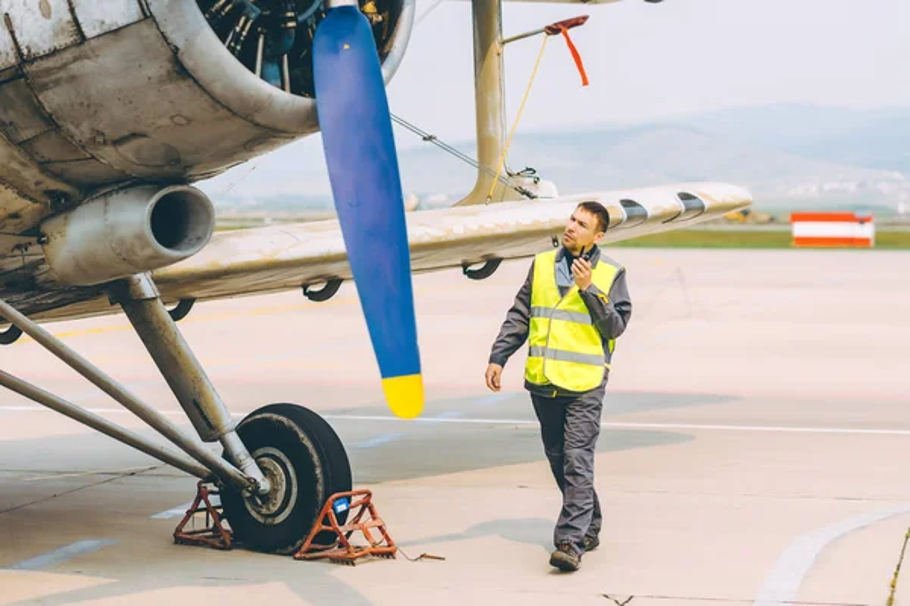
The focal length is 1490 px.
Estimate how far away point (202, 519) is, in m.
7.549
